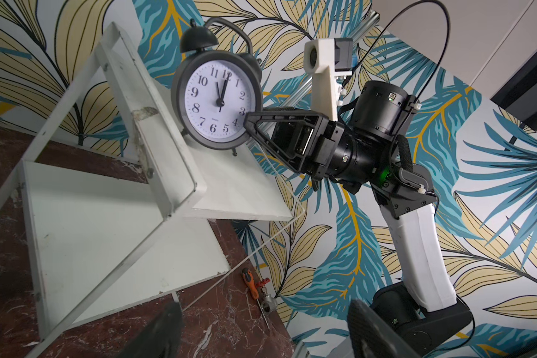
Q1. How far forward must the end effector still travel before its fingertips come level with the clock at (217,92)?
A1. 164 mm ahead.

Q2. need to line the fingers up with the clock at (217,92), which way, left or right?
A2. The clock at (217,92)? left.

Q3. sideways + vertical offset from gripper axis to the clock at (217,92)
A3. It's 46 mm left and 73 mm up.

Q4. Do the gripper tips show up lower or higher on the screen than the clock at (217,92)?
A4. In the image, the gripper tips appear lower than the clock at (217,92).

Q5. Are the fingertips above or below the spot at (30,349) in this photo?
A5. The fingertips appear above the spot at (30,349) in the photo.

